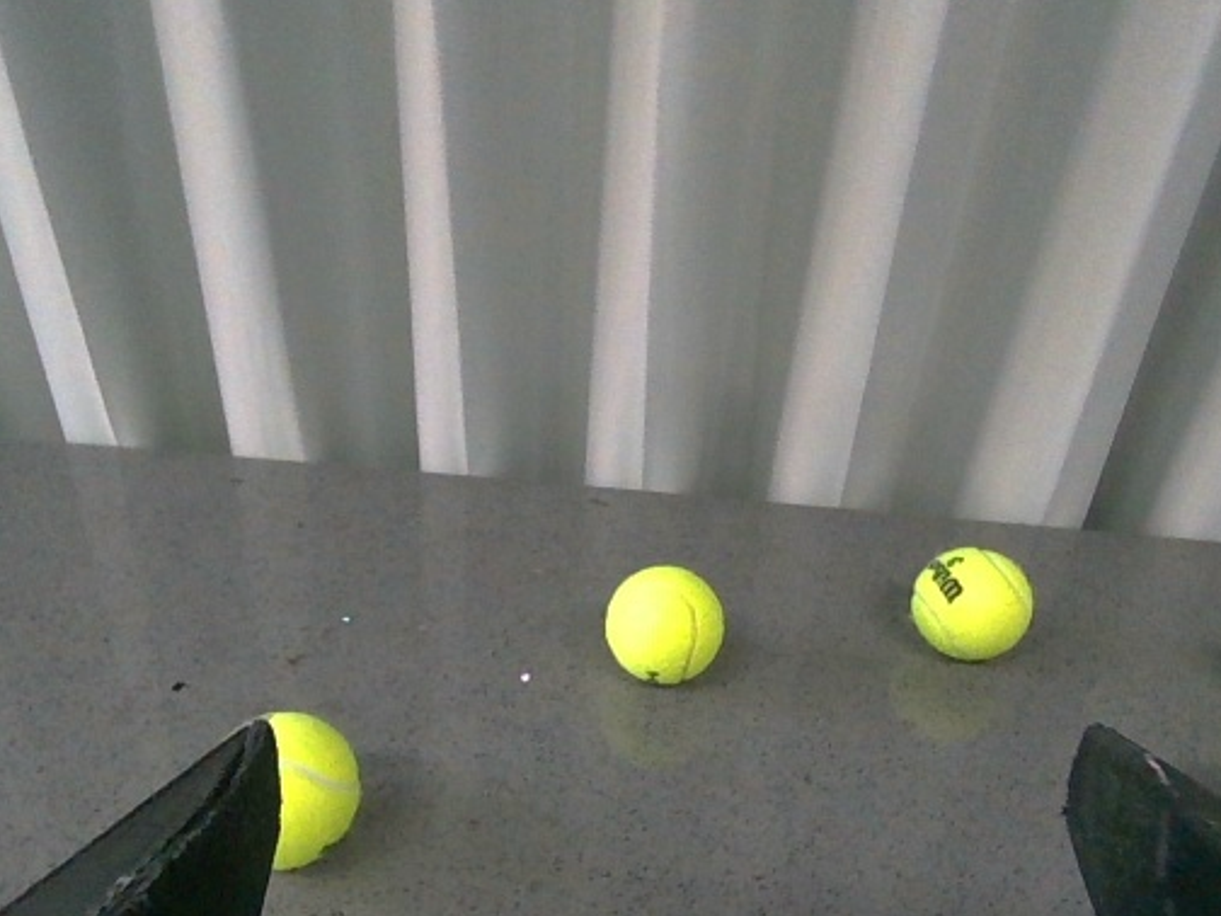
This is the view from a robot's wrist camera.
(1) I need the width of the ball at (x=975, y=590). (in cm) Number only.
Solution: 7
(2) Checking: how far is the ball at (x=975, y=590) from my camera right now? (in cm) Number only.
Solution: 56
